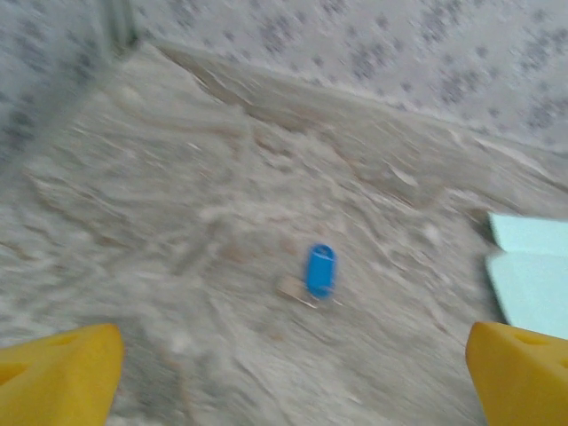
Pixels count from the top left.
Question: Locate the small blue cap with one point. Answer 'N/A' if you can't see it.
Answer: (321, 270)

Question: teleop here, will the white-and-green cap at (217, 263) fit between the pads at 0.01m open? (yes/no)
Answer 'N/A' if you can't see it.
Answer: N/A

